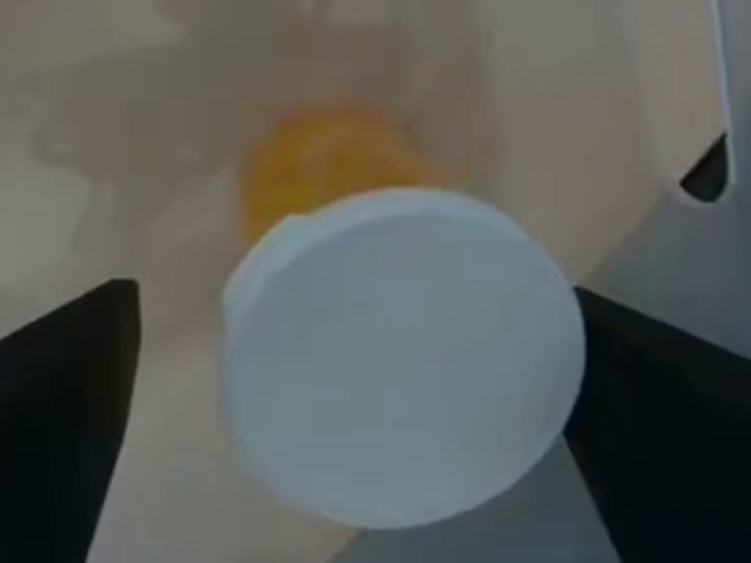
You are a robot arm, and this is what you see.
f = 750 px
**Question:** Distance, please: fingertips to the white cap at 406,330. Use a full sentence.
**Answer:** The Euclidean distance from the gripper fingertips to the white cap at 406,330 is 2.1 cm.

